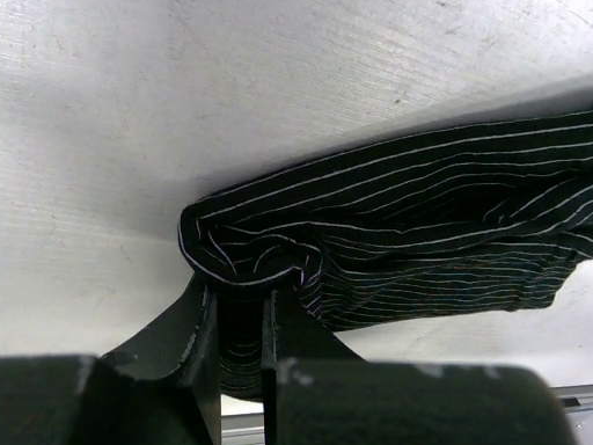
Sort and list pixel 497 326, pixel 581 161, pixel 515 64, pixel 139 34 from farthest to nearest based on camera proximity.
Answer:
pixel 497 326 → pixel 581 161 → pixel 515 64 → pixel 139 34

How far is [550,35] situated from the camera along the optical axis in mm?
120

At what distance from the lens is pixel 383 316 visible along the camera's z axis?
202 mm

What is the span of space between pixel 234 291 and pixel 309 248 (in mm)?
36

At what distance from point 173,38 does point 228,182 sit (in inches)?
1.86

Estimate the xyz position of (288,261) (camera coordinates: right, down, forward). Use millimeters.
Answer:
(-2, 12, 137)

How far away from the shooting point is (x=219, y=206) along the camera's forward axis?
0.13 metres

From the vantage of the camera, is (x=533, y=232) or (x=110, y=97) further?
(x=533, y=232)

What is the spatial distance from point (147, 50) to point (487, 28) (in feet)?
0.27

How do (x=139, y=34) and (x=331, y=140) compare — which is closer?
(x=139, y=34)

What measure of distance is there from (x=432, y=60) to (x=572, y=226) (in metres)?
0.08

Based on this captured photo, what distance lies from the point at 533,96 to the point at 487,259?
0.196 feet

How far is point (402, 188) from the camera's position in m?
0.14

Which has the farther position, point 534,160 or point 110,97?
point 534,160

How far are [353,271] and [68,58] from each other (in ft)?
0.35

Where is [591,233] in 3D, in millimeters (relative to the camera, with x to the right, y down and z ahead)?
(110, 4, 176)

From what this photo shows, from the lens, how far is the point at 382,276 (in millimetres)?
163

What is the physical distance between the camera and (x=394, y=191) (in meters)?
0.14

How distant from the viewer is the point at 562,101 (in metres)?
0.14

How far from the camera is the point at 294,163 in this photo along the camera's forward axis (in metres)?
0.13

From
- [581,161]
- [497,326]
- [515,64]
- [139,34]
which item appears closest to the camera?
[139,34]

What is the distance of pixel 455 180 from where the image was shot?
5.71 inches

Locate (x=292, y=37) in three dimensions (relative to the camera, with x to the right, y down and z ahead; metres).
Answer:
(-0.001, -0.041, 0.101)
